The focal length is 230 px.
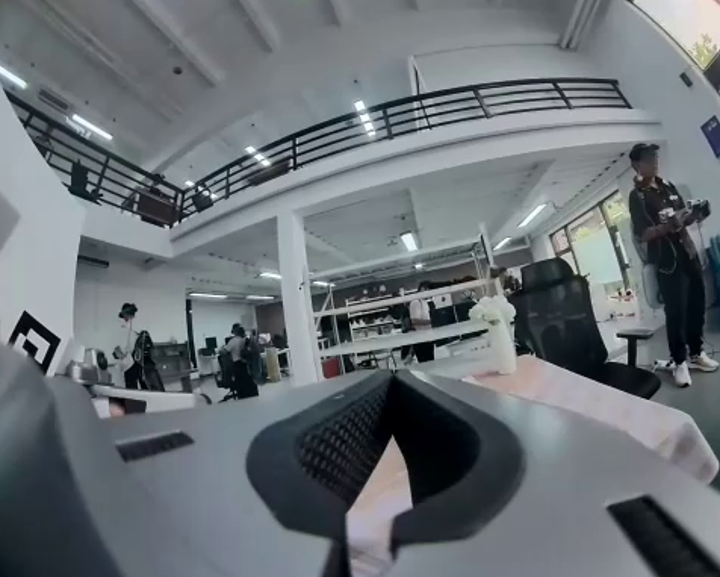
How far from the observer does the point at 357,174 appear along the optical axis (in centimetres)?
230.3

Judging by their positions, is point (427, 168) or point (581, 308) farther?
point (427, 168)

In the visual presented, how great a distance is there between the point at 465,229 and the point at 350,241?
8.254 feet

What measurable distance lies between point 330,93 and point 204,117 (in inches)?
112.59

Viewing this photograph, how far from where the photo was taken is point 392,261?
2330mm

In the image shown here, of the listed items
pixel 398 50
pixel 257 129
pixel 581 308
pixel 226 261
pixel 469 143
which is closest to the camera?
pixel 581 308

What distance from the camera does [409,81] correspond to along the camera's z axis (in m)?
3.84

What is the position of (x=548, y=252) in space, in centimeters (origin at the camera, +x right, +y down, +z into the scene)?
(457.5, -77.9, 440.1)

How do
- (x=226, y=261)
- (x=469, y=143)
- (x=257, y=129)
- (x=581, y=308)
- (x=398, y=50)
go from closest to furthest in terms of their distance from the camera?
(x=581, y=308) < (x=469, y=143) < (x=398, y=50) < (x=226, y=261) < (x=257, y=129)

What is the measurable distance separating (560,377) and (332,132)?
3398 mm

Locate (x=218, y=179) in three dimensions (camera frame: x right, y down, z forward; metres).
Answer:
(-2.525, -1.797, 3.475)

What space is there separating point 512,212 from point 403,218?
2.14 meters

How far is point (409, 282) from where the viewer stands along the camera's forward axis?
269.68 inches

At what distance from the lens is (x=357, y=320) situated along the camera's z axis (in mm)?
7496

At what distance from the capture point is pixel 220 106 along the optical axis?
3.56m

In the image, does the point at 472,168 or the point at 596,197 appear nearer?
the point at 472,168

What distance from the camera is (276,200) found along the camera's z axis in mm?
2628

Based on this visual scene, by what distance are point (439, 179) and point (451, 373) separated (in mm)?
1995

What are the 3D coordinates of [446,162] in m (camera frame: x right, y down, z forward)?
(0.867, -1.280, 1.996)

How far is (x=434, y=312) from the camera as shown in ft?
8.77

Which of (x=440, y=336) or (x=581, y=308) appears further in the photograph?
(x=440, y=336)

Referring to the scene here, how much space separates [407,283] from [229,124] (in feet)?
19.74

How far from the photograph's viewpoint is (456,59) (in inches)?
91.07
